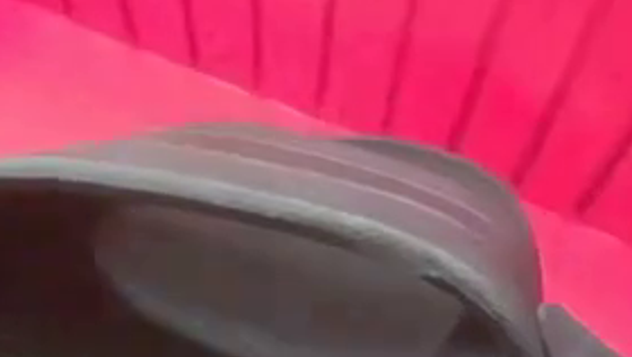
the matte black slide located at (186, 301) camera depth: 15 centimeters
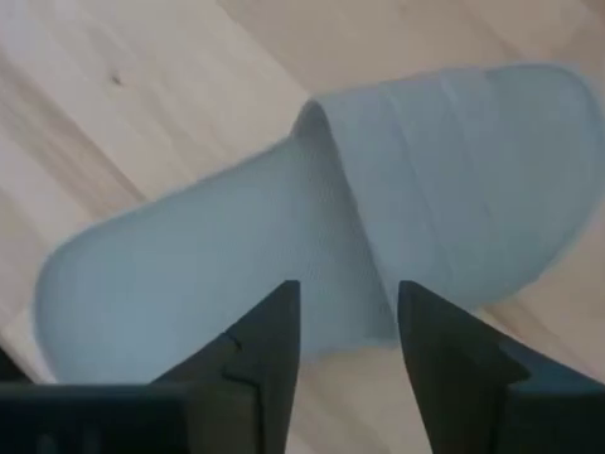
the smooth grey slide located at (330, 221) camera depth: 19 centimeters
